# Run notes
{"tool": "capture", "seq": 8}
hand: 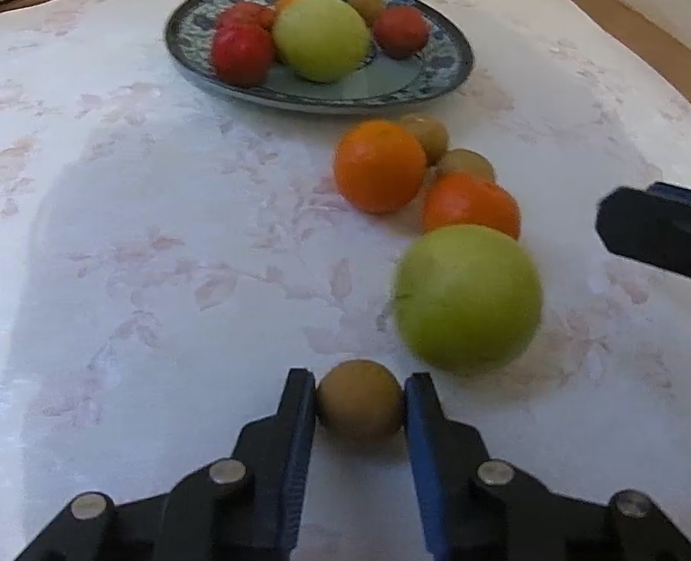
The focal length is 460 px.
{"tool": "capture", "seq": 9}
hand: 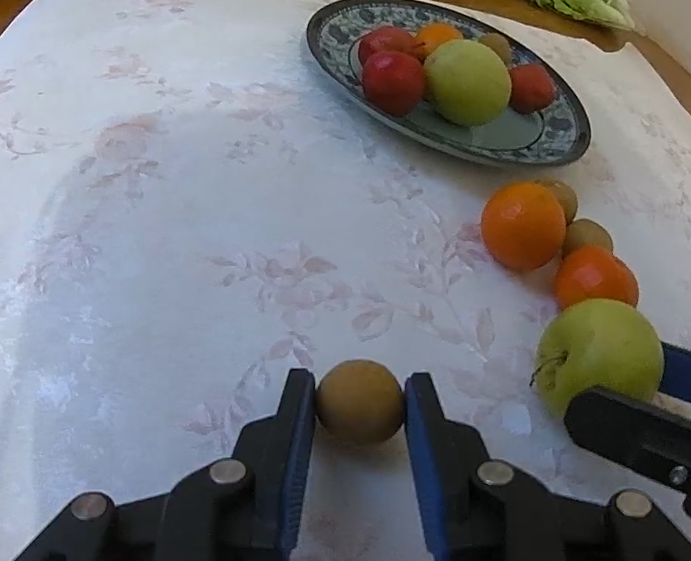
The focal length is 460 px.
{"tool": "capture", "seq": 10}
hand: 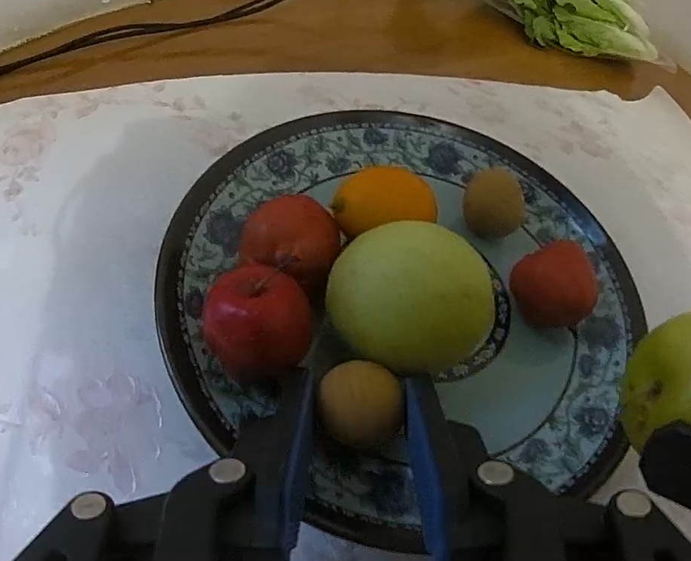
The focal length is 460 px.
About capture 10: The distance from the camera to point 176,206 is 0.177 meters.
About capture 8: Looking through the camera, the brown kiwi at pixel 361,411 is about 0.111 meters away.
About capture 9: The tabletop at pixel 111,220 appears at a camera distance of 0.154 meters.
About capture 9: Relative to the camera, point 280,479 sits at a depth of 0.079 meters.
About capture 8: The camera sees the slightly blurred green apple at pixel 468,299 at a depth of 0.114 meters.
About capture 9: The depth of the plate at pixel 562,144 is 0.231 meters.
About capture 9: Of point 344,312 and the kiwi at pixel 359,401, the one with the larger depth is point 344,312.
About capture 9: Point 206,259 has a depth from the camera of 0.154 meters.
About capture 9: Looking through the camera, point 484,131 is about 0.228 meters away.
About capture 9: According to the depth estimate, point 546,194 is 0.168 meters from the camera.
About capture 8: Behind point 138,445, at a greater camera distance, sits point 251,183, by 0.061 meters.
